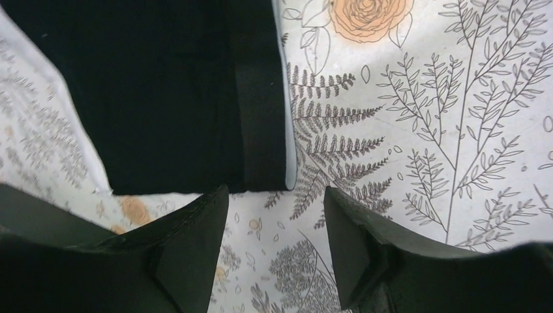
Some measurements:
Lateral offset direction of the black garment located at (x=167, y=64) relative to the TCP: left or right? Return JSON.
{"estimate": "left"}
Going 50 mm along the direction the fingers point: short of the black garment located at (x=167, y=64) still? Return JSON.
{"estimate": true}
